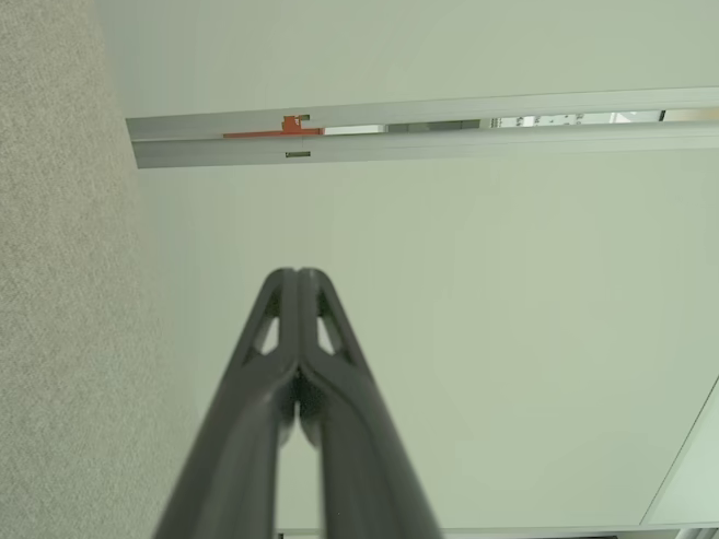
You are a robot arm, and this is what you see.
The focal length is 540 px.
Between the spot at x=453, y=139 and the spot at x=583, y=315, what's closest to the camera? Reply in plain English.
The spot at x=453, y=139 is closer to the camera.

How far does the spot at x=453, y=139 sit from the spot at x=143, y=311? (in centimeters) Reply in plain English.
Roughly 51.2 centimeters.

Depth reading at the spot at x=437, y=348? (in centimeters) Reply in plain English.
About 98.0 centimeters.

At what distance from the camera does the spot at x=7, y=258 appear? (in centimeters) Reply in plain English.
Looks like 22.3 centimeters.

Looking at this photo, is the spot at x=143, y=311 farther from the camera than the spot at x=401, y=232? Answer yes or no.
No

